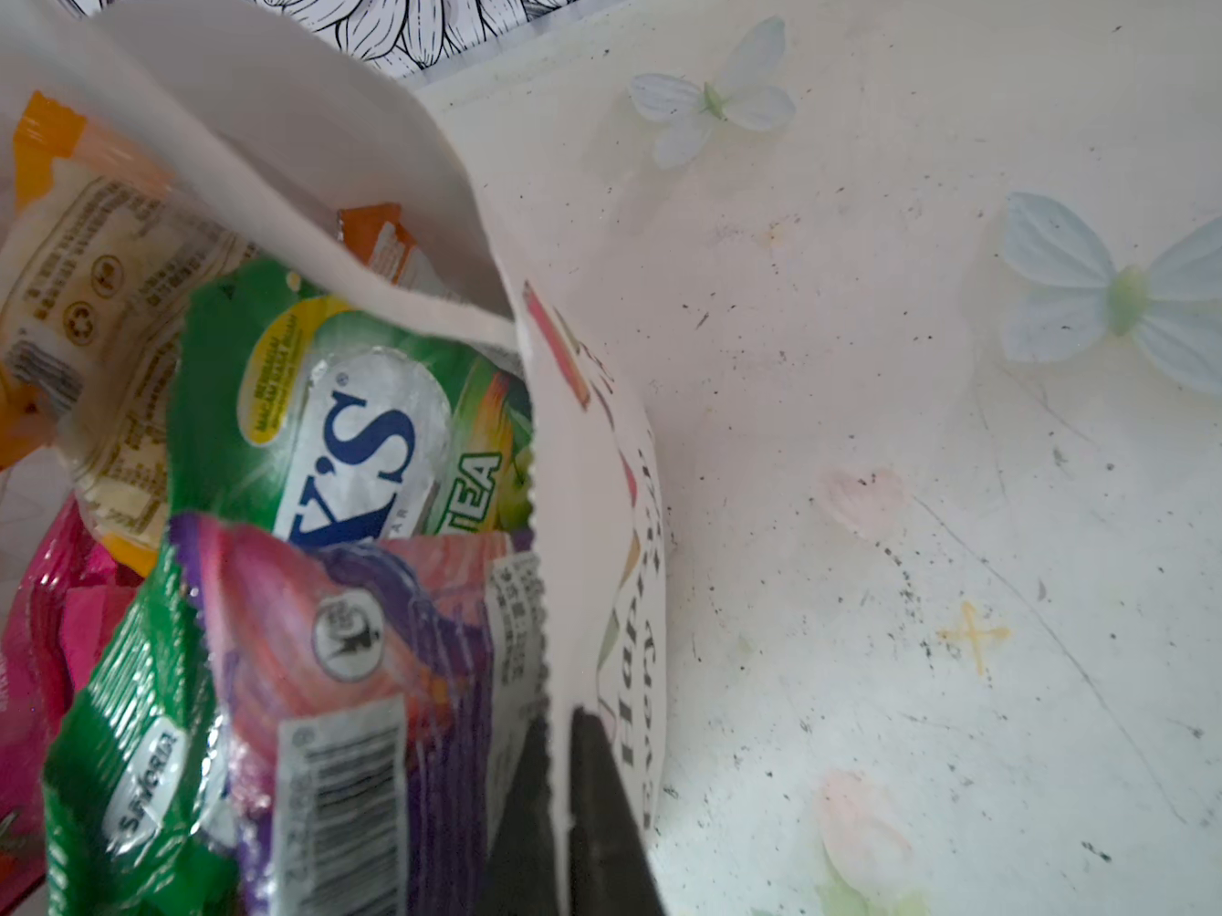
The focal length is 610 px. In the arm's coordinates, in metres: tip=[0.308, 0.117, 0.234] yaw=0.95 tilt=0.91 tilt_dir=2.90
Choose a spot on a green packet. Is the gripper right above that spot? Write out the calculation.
Green packet: at (348, 431)
Where the gripper would land: (764, 679)
Error right in the image ≈ -0.044 m
Error up in the image ≈ 0.052 m
Image right, in the arm's axes = (cos(yaw), sin(yaw)) = (cos(0.95), sin(0.95)) = (0.582, 0.813)
Image up, in the arm's axes = (-sin(yaw), cos(yaw)) = (-0.813, 0.582)
Move = error right · image right + error up · image up = -0.044 · (0.582, 0.813) + 0.052 · (-0.813, 0.582) = (-0.068, -0.006) m
Goal = tip + move = (0.308, 0.117) + (-0.068, -0.006) = (0.240, 0.111) m
Length of the move = √((-0.068)² + (-0.006)²) = 0.068 m
Lined up (within 0.02 m)? 0.068 ≥ 0.02, so no
